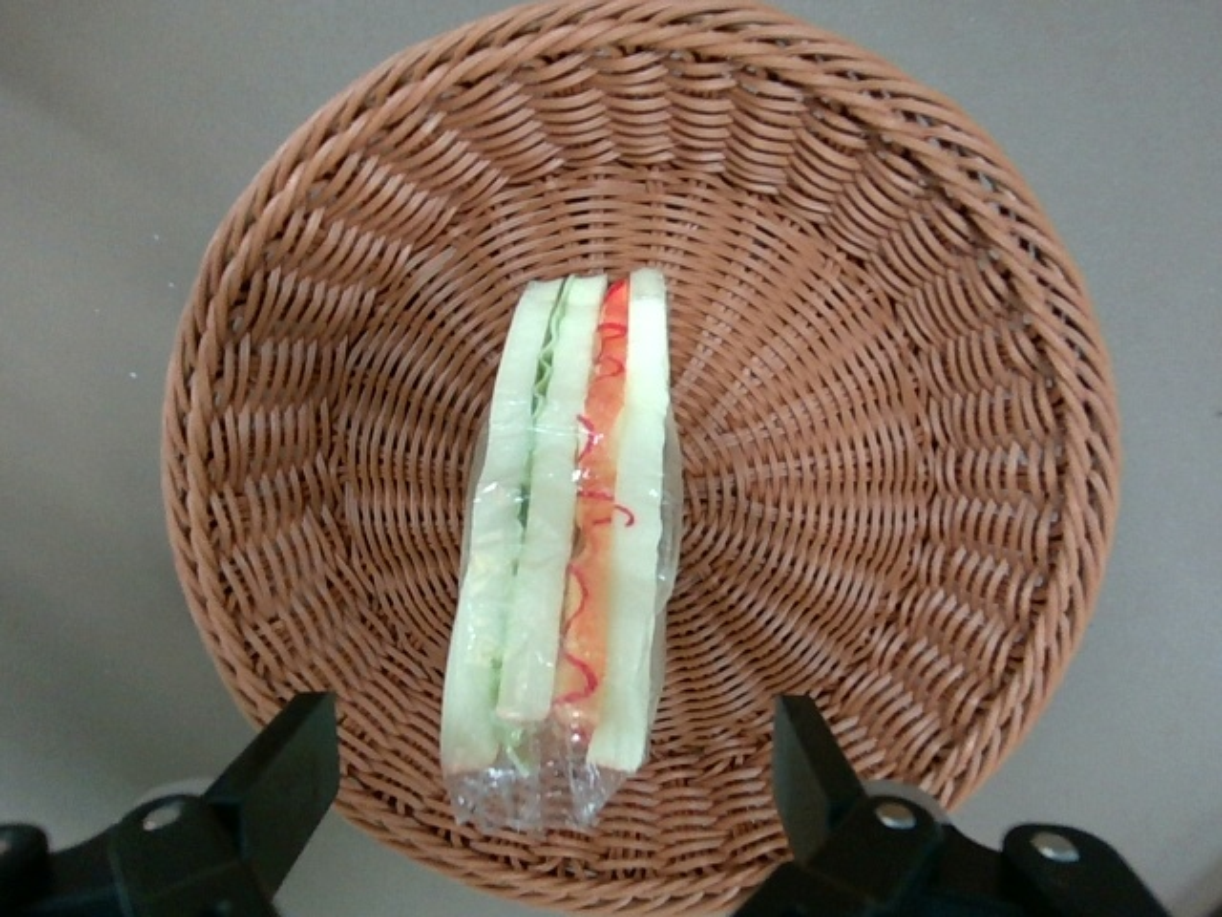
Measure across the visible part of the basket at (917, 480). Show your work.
Actual size ≈ 28.9 cm
Edges: (206, 643), (1066, 254)
Apparent size = √((1066 − 206)² + (643 − 254)²) = 944 px
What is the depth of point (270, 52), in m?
0.254
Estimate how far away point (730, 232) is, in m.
0.248
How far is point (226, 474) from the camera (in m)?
0.242
